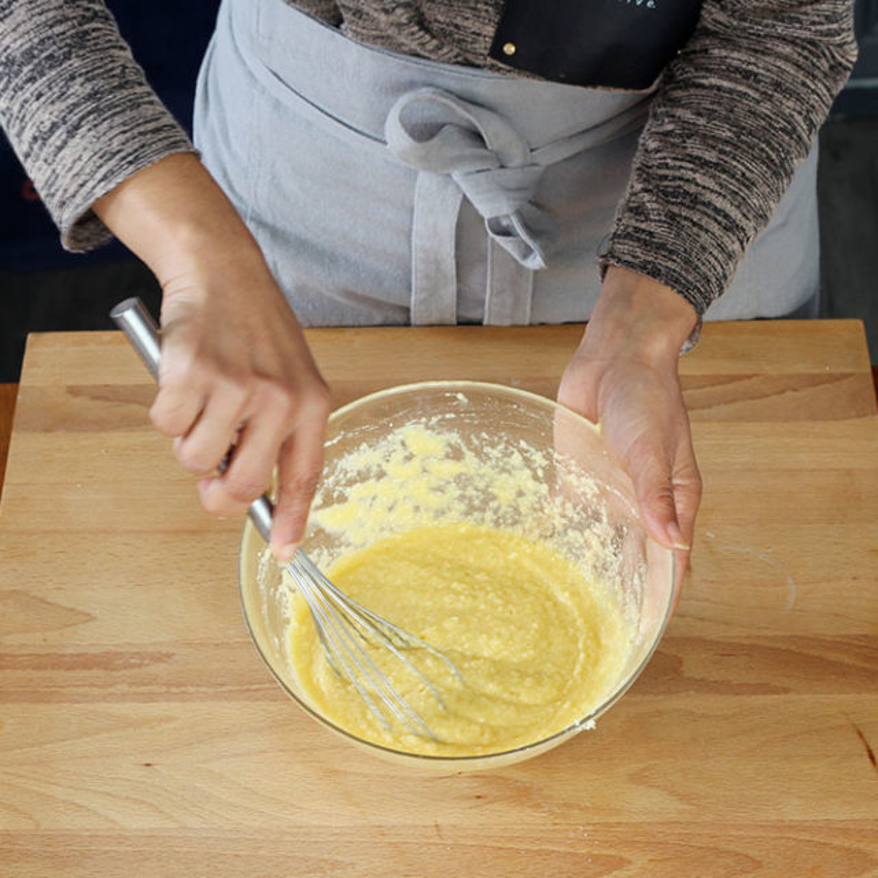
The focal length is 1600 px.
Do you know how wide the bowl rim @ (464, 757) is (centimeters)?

22.7 centimeters

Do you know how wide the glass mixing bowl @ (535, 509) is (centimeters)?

24.6 centimeters

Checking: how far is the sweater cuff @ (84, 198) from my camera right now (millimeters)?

911 millimeters

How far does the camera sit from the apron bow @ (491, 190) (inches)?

42.0 inches

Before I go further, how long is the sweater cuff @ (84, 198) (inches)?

3.7 inches

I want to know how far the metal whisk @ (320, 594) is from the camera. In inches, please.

36.7 inches

